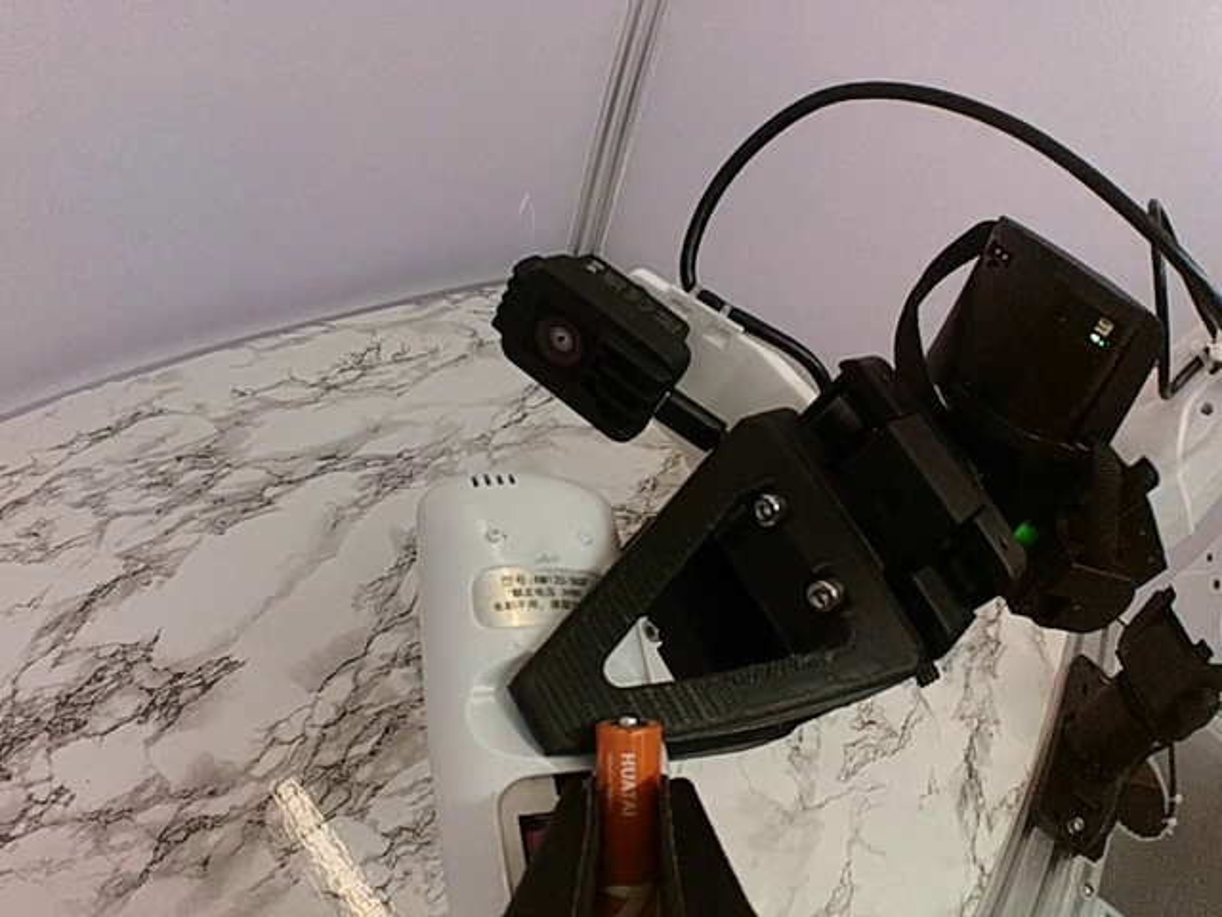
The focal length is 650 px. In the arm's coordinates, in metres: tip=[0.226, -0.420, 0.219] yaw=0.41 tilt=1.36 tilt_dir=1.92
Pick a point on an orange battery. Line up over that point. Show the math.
Orange battery: pixel (631, 744)
Spot straight below the gripper: (629, 807)
Offset right in the picture ≈ -0.003 m
Offset up in the picture ≈ 0.006 m
Picture right, in the arm's axes = (cos(yaw), sin(yaw)) = (cos(0.41), sin(0.41)) = (0.917, 0.399)
Picture up, in the arm's axes = (-sin(yaw), cos(yaw)) = (-0.399, 0.917)
Move = offset right × picture right + offset up × picture up = -0.003 × (0.917, 0.399) + 0.006 × (-0.399, 0.917) = (-0.005, 0.004) m
Goal = tip + move = (0.226, -0.420) + (-0.005, 0.004) = (0.221, -0.416) m
Length of the move = √((-0.005)² + 0.004²) = 0.006 m
Lined up already (within 0.02 m)? 0.006 < 0.02, so yes
